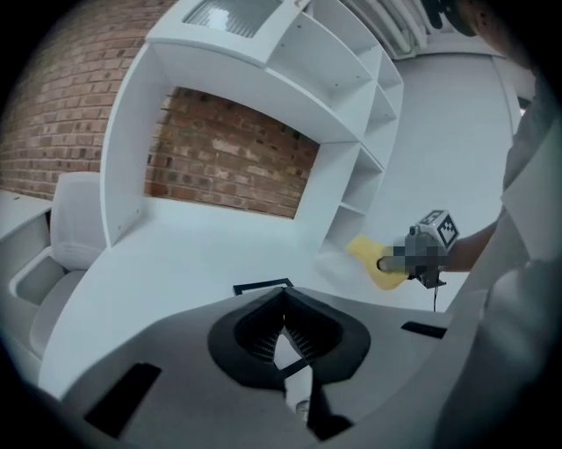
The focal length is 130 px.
What's the range from the camera to the spot at pixel (230, 151)? Roughly is fine. -> 51 cm
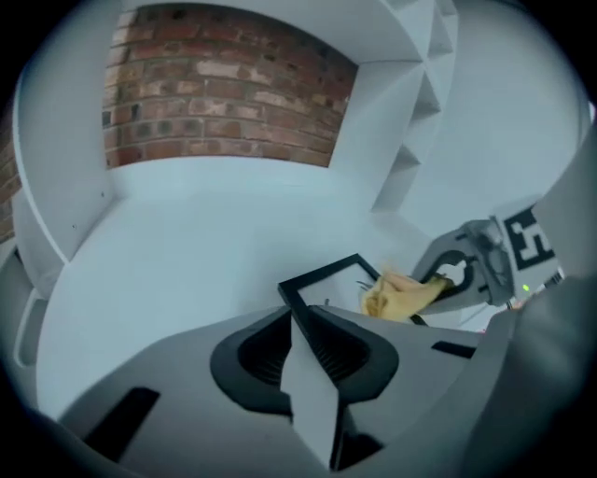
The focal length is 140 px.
What's the range from the camera to the spot at pixel (347, 136)? Roughly is fine. -> 40 cm
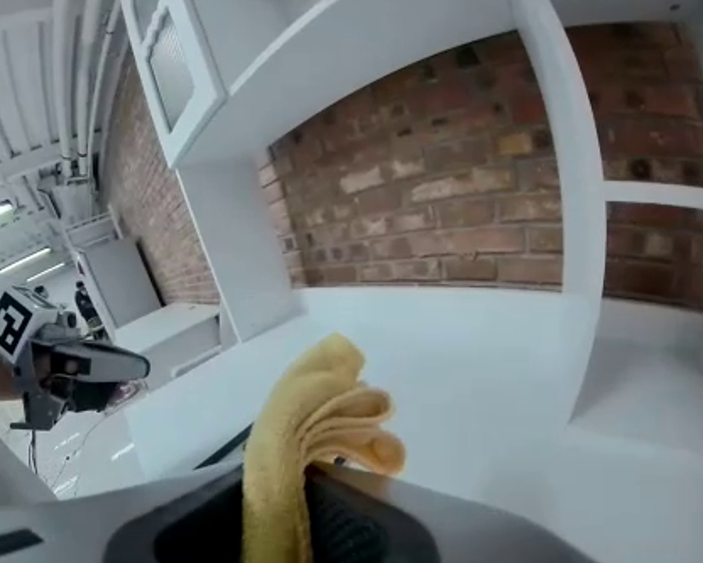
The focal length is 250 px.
What's the range from the camera to the spot at pixel (174, 153)? Roughly is fine. -> 47 cm
